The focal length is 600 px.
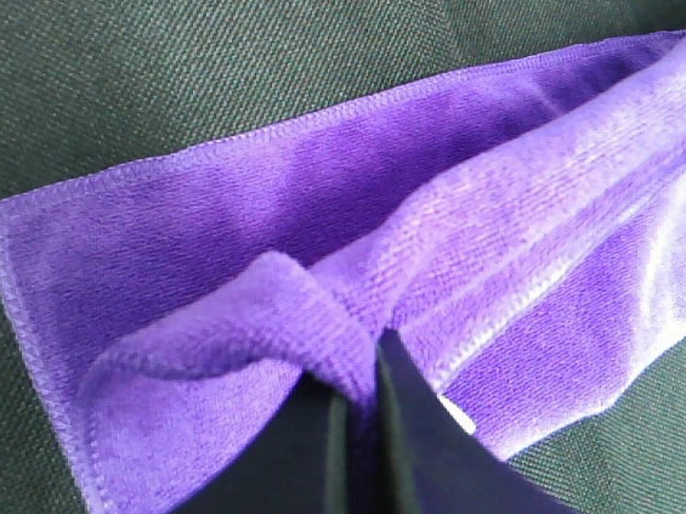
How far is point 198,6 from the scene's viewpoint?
0.594 feet

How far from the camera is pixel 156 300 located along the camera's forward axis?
169mm

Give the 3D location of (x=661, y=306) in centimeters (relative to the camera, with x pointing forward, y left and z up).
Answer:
(23.0, -12.2, -1.9)

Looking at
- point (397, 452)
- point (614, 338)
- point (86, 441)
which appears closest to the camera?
point (397, 452)

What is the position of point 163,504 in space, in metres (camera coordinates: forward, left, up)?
(0.164, 0.047, -0.064)

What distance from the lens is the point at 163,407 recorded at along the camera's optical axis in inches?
6.34

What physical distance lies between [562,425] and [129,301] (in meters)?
0.151

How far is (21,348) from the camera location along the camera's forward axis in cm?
15.8

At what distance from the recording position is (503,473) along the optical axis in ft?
0.238

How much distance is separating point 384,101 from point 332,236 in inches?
2.00

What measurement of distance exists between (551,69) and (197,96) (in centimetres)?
13.4

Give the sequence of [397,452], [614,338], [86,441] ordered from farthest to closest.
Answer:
1. [614,338]
2. [86,441]
3. [397,452]

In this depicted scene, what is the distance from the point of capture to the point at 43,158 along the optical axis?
162 mm

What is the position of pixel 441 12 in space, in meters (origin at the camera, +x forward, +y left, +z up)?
(0.216, -0.036, 0.090)

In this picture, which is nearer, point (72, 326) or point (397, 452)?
point (397, 452)

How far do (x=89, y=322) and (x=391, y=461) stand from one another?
0.370ft

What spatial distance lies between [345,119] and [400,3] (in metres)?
0.052

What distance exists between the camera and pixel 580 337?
0.212 meters

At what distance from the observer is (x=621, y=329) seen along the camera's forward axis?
0.217 m

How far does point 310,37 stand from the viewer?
0.639 feet

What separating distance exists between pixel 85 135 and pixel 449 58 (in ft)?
0.417

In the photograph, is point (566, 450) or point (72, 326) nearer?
point (72, 326)
